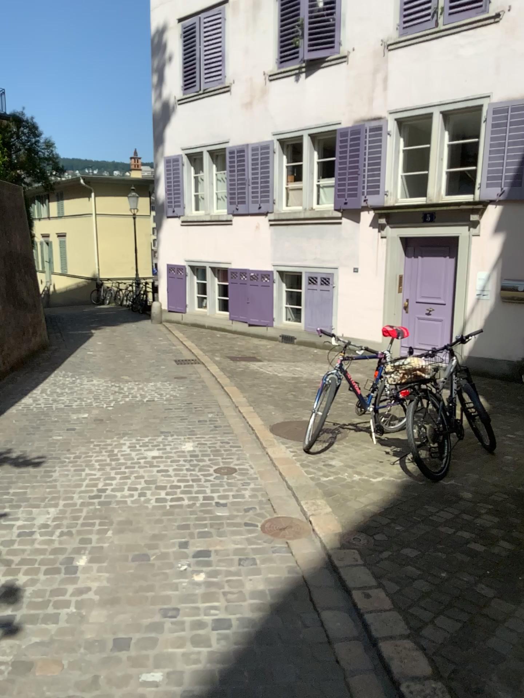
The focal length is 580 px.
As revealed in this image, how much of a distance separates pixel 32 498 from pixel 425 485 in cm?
266

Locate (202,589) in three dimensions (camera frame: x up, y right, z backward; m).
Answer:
(-1.14, -0.29, -2.73)

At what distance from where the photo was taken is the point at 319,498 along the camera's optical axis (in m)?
3.80

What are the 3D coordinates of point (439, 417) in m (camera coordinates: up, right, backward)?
(-0.54, 1.36, -4.47)

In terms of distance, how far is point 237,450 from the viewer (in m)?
4.79

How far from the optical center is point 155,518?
348 cm

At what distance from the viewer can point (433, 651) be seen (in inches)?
89.6

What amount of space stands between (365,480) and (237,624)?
189 centimetres

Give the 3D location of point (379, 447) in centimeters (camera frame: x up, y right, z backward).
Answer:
(-85, 99, -491)

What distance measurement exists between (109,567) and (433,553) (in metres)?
1.69

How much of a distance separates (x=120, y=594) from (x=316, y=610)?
901 millimetres

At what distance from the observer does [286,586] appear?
2.78 meters

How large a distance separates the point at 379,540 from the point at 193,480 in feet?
4.79

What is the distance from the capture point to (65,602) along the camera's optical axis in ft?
8.47

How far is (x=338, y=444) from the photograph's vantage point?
496 centimetres

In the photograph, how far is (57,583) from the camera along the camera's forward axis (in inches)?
108

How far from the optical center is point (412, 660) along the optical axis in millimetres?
2225
